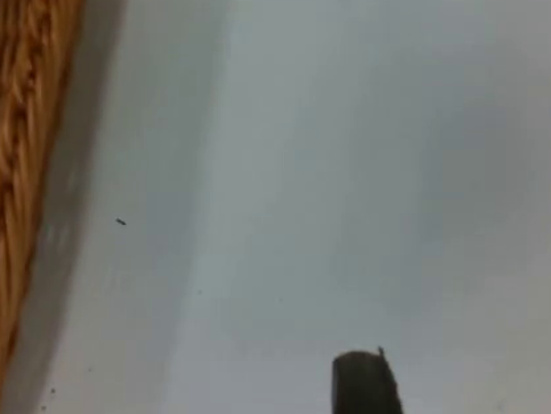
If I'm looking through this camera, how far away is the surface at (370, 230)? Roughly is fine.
Approx. 32 cm
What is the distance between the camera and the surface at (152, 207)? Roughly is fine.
Approx. 34 cm
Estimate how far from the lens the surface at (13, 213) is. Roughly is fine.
Approx. 27 cm
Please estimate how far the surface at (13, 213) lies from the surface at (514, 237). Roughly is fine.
Approx. 18 cm
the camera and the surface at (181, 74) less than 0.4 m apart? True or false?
True
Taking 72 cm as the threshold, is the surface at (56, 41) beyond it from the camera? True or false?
False
